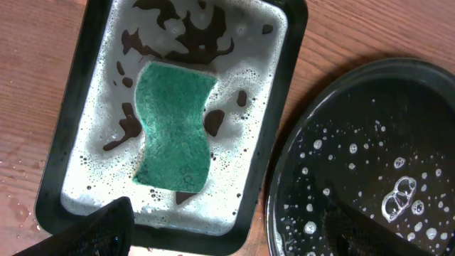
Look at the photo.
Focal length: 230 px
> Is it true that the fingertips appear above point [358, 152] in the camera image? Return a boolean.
False.
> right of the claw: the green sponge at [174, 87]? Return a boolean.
false
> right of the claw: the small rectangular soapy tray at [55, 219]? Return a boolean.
false
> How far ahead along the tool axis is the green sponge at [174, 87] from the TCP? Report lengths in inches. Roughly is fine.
Roughly 5 in.
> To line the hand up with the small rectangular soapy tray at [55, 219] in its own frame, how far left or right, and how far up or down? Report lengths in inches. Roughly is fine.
Move 6 in left and 3 in down.
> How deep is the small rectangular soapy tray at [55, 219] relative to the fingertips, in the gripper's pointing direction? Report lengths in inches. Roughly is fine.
The small rectangular soapy tray at [55, 219]: 3 in.
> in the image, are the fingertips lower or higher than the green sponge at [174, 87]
The fingertips are lower in the image.
